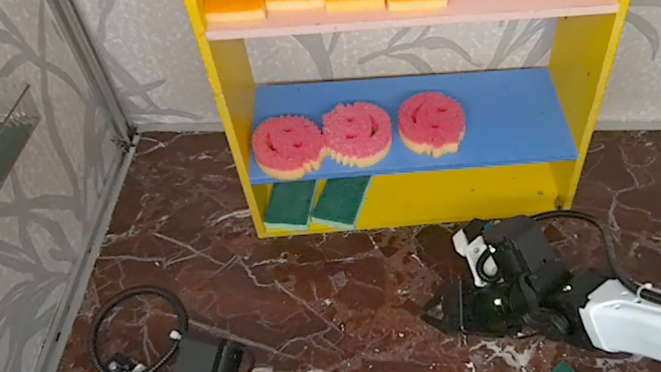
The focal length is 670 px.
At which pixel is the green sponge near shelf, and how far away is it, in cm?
(288, 205), 109.2 cm
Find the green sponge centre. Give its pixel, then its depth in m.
(336, 201), 1.097 m
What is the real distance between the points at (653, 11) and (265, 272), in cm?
75.3
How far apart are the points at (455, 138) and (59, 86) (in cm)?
64.5
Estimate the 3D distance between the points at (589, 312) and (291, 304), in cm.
50.3
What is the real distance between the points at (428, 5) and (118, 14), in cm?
57.9
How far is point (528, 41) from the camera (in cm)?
115.3
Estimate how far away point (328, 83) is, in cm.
120.9
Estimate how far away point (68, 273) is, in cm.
109.7
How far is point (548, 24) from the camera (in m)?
1.121
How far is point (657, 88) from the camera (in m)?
1.230
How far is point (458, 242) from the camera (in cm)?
89.1
